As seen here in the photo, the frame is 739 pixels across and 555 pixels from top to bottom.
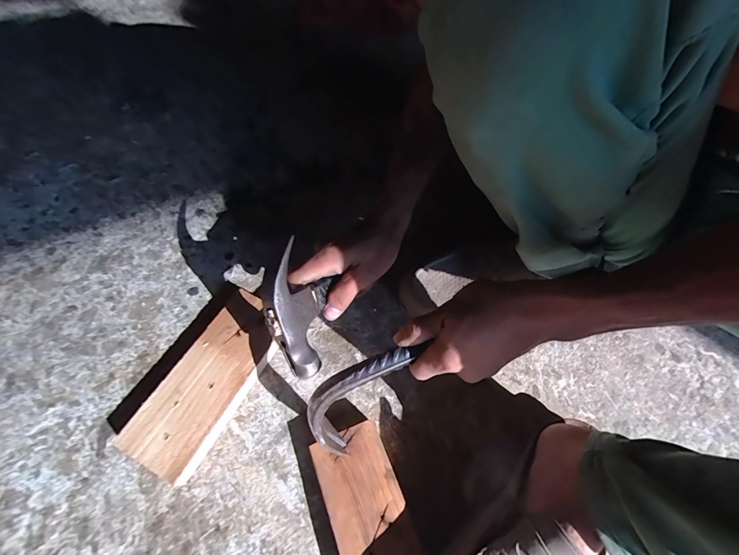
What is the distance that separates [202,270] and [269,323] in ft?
0.744

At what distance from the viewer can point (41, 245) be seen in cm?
47.3

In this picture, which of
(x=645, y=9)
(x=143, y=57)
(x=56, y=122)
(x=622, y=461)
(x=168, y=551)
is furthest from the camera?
(x=143, y=57)

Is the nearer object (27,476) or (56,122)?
(27,476)

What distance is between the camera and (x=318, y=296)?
0.325 m

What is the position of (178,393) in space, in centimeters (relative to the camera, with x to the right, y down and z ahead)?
(-20.9, 12.7, 36.3)

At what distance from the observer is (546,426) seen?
14.42 inches

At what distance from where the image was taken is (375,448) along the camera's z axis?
0.347m

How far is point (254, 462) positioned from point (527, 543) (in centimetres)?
26.4

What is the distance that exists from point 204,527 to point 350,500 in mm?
146

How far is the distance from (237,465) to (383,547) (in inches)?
6.56

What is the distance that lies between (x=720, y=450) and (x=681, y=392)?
0.067m

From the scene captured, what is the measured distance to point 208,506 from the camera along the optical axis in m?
0.334

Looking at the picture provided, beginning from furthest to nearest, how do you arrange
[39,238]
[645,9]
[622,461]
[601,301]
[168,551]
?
[39,238]
[168,551]
[622,461]
[601,301]
[645,9]

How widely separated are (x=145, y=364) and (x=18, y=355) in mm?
153

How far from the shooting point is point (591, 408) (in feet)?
1.320

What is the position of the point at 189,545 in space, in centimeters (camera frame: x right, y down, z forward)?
(-17.2, 25.7, 31.9)

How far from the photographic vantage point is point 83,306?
431 millimetres

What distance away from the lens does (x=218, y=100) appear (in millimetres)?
685

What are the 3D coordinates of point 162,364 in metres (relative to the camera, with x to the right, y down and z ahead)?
(-0.251, 0.105, 0.402)

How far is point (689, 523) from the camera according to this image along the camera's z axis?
20.8cm

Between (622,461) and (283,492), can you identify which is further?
(283,492)

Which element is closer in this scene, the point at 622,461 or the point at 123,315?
the point at 622,461
